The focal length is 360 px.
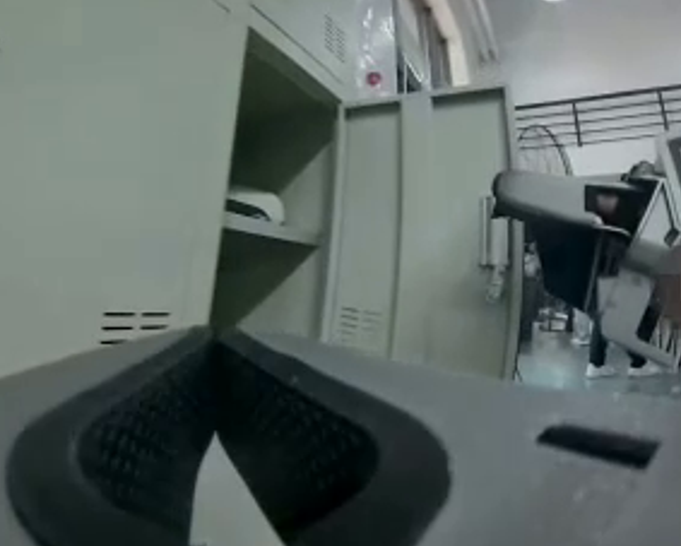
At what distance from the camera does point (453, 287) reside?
502mm

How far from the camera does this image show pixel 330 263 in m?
0.56

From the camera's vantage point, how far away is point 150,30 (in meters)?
0.23

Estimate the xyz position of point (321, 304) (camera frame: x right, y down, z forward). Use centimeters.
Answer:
(-2.8, 4.8, 57.9)

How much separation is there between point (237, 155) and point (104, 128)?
1.645ft

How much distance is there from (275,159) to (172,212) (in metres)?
0.41

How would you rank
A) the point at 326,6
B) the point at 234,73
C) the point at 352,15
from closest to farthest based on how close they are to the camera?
the point at 234,73
the point at 326,6
the point at 352,15

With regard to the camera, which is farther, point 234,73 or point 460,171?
point 460,171

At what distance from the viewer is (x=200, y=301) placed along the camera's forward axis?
32.7 cm

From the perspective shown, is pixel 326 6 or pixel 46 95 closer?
pixel 46 95

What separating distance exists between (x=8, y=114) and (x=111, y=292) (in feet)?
0.49

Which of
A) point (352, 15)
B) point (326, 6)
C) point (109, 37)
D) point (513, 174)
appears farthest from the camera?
point (352, 15)

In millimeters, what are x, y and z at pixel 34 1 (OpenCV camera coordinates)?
(-197, -174, 136)

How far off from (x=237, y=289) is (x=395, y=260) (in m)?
0.31

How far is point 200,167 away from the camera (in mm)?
302

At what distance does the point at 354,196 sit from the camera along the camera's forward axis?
555mm

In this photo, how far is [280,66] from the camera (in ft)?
1.39

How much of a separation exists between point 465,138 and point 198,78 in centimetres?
36.7

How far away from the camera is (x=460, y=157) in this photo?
0.49 meters

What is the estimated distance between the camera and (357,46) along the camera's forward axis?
1.952 feet

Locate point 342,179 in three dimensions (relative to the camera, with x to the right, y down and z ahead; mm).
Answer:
(7, -141, 559)

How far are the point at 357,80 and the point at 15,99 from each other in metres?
0.56

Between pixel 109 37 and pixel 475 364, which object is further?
pixel 475 364
